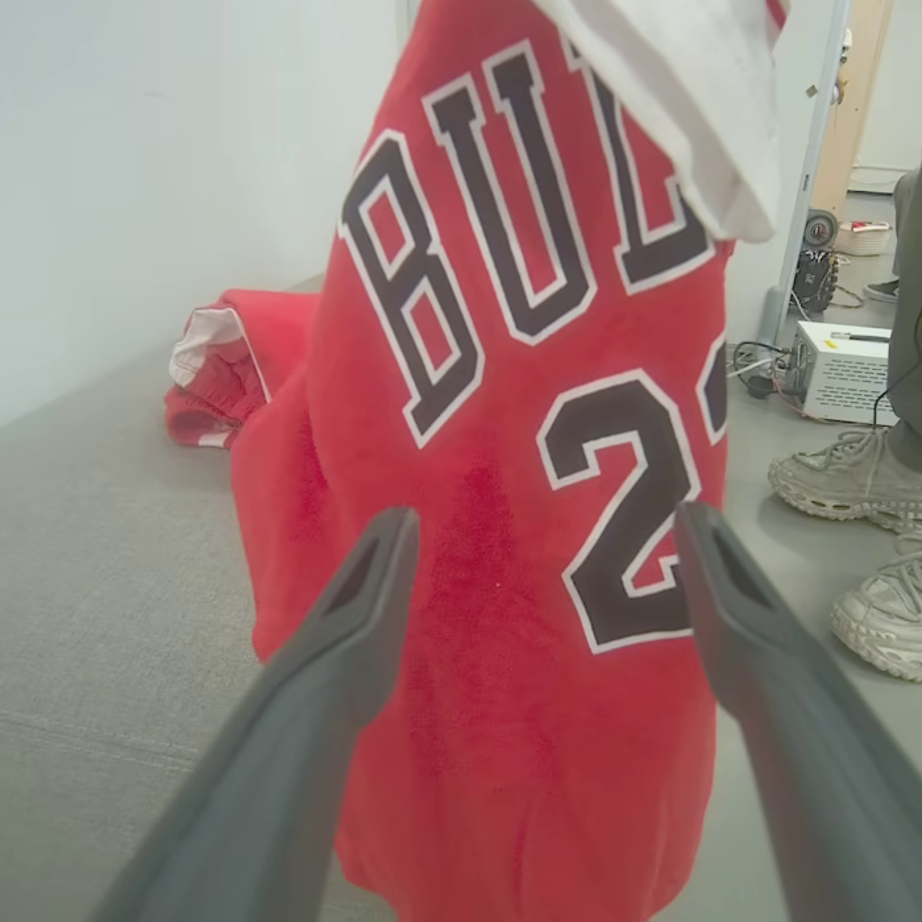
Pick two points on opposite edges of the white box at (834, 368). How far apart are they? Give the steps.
Physical size: about 19.3 cm
Opposite edges: (830, 420), (839, 324)
Size in the image = sqrt((839 - 830)^2 + (420 - 324)^2) = 96 px
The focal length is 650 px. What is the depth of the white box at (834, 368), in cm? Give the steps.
Distance = focal length * physical size / size in the image = 650 * 19.3 / 96 = 130.7 cm
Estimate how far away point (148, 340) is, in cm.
79.3
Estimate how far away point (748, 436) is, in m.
1.222
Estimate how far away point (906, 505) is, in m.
0.930
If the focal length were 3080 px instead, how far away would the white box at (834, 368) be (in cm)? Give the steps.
Distance = focal length * physical size / size in the image = 3080 * 19.3 / 96 = 619.2 cm
